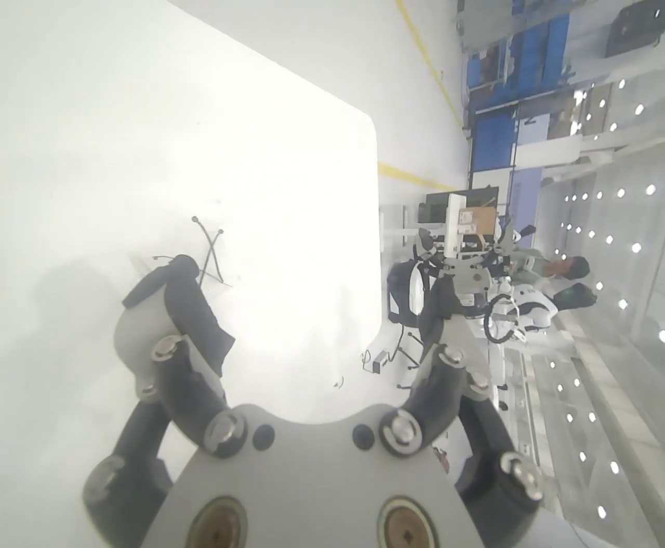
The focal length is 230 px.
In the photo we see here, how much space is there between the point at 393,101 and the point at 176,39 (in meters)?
2.645

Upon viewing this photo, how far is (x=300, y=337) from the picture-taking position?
1.385ft

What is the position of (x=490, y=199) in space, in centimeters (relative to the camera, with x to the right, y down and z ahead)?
(199.8, -85.3, 272.0)

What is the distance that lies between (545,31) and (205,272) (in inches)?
239.42

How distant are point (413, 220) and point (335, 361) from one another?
9.439 feet

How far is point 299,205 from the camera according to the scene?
1.289 feet

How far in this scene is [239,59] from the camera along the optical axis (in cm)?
28.5

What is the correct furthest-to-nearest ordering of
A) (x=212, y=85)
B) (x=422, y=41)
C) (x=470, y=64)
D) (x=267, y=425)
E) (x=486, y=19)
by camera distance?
(x=470, y=64), (x=486, y=19), (x=422, y=41), (x=212, y=85), (x=267, y=425)

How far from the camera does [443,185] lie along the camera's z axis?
4053 mm

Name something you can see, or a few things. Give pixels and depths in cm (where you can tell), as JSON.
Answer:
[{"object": "zip ties", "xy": [211, 246]}, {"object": "table", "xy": [259, 129], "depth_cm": 31.7}]

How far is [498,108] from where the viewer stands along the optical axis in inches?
174.58

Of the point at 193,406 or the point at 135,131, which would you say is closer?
the point at 193,406

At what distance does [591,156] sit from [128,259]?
748.1 centimetres

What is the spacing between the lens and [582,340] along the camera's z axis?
4420mm

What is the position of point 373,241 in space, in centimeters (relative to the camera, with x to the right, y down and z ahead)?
(14.6, -8.4, 63.3)

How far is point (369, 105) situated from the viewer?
193.5 centimetres

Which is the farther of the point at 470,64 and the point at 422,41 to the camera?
the point at 470,64

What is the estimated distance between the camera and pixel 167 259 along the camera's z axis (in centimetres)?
24.0
